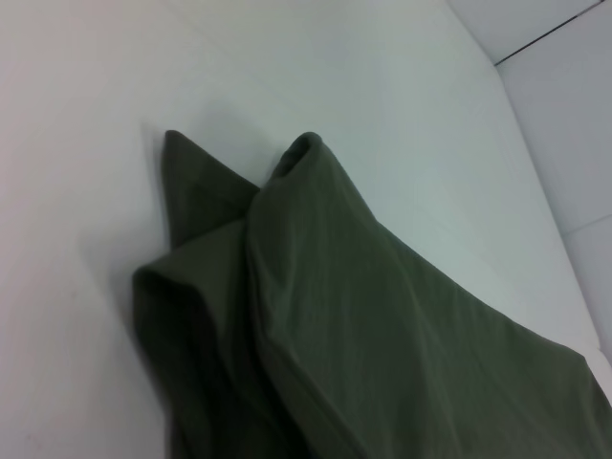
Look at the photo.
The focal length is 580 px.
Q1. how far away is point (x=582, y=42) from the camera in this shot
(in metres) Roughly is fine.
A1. 1.07

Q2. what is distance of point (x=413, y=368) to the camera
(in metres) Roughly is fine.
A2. 0.28

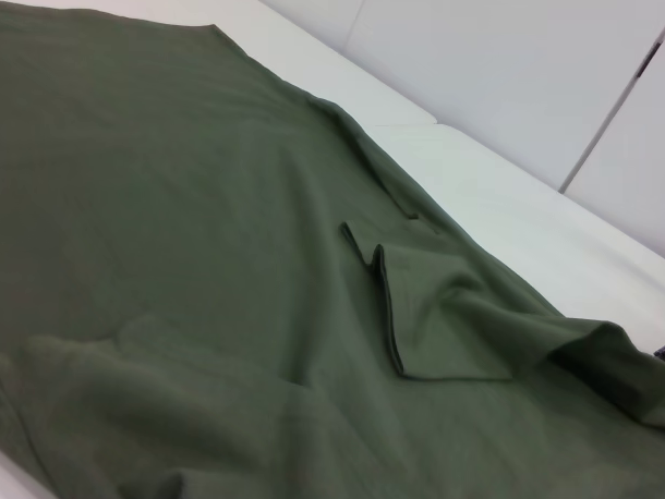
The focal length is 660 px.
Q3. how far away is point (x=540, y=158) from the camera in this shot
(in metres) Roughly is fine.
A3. 0.88

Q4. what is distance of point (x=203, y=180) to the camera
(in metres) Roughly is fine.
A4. 0.47

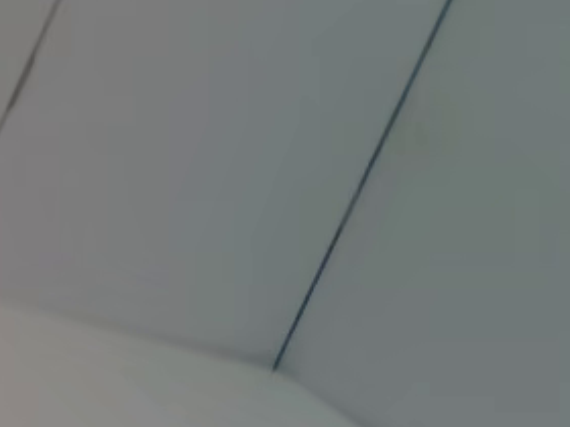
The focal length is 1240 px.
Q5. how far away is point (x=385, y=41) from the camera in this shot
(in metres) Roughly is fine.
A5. 1.23

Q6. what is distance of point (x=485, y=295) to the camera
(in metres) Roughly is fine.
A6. 1.14

